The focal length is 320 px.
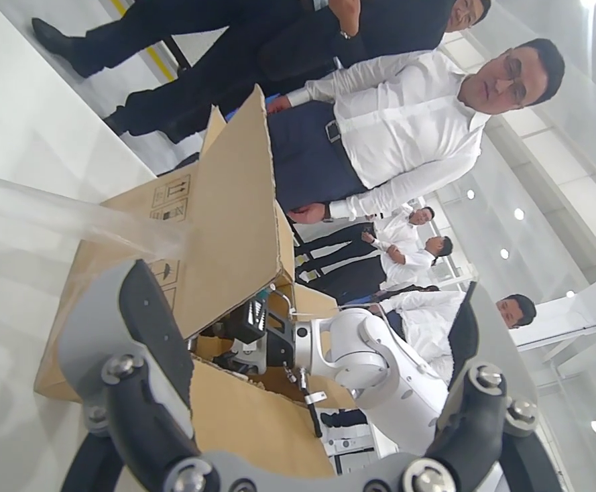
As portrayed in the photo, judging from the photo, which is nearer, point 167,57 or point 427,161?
point 427,161

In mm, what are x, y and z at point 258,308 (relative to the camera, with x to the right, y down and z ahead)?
(-45, 73, 368)

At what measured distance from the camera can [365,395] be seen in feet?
1.442

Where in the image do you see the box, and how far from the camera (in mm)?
(228,238), 255 mm

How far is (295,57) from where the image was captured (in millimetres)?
1197

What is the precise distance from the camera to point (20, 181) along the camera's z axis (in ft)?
1.117

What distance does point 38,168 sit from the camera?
36.7 centimetres

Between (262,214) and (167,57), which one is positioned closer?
(262,214)

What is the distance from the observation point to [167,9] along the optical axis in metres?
1.214

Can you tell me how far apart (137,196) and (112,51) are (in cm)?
133.4

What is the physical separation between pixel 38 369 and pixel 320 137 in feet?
3.671

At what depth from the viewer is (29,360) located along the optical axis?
0.287 m

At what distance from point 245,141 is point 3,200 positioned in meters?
0.187

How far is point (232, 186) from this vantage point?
0.288 m

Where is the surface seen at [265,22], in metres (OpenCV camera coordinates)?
(-0.118, -0.796, 1.174)

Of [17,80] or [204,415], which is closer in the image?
[204,415]

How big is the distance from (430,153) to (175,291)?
45.91 inches

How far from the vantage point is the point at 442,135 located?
1.160m
